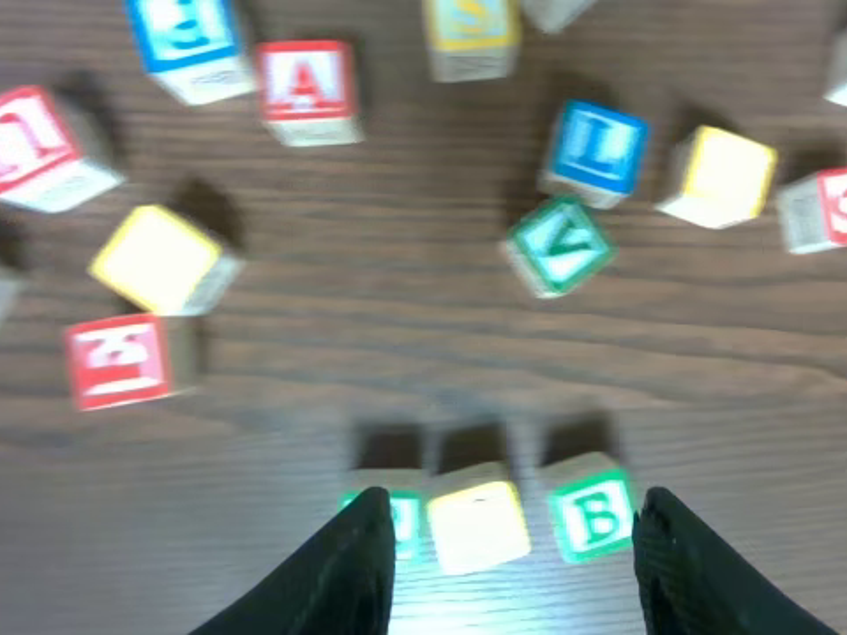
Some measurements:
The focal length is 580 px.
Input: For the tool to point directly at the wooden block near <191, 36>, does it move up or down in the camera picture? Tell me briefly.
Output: Up, in the camera frame.
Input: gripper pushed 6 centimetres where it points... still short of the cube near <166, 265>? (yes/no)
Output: Yes
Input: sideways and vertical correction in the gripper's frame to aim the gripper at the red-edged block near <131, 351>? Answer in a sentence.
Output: Go 13.1 centimetres to the left and 2.5 centimetres down.
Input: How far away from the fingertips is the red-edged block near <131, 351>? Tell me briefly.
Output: About 16.7 centimetres from the red-edged block near <131, 351>.
